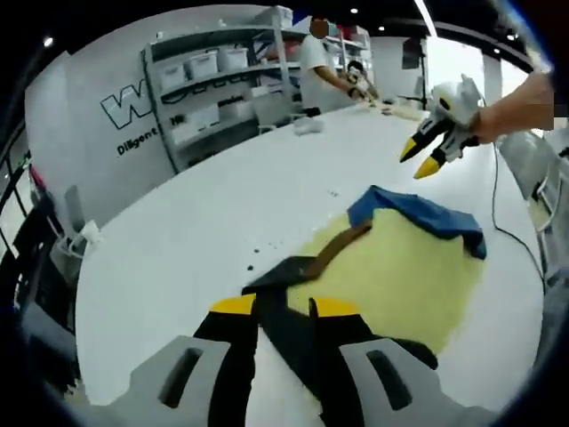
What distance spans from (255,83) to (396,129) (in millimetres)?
2401

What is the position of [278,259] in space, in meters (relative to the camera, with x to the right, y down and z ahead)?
(-0.015, 0.071, 0.287)

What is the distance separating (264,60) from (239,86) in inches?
22.95

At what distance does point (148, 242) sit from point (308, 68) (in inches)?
54.04

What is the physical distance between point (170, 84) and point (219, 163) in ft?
4.592

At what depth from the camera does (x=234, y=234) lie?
1.141ft

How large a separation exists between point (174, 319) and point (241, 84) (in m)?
2.825

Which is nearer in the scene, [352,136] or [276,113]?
[352,136]

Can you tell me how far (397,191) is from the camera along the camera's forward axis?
0.372 metres

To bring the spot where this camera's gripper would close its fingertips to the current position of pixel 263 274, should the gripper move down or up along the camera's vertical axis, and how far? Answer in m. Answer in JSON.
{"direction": "down", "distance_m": 0.034}

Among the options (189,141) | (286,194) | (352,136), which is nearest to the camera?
(286,194)

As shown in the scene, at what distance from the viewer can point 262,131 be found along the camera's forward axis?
185.1 cm

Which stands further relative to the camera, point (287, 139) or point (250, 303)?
point (287, 139)

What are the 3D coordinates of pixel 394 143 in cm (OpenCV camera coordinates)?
(39.8, -26.1, 59.5)

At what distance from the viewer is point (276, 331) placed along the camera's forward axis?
192mm

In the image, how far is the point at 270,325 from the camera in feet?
0.654

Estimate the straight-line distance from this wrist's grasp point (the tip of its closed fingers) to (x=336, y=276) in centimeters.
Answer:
14.4

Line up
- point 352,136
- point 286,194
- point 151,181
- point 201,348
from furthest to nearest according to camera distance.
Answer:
point 151,181, point 352,136, point 286,194, point 201,348

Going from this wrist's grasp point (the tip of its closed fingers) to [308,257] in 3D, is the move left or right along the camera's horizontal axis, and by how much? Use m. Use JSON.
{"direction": "right", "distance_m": 0.032}

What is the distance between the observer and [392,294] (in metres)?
0.205

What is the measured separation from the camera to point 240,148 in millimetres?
761

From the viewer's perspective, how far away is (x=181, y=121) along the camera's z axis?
185.1 cm

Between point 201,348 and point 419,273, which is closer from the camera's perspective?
point 201,348

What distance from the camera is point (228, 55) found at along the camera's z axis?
1.334 metres

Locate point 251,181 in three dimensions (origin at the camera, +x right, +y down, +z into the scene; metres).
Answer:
(-0.100, -0.084, 0.497)

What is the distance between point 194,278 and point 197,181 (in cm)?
39.9

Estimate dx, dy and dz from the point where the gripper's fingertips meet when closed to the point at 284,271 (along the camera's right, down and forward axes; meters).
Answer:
(-0.003, 0.029, 0.127)
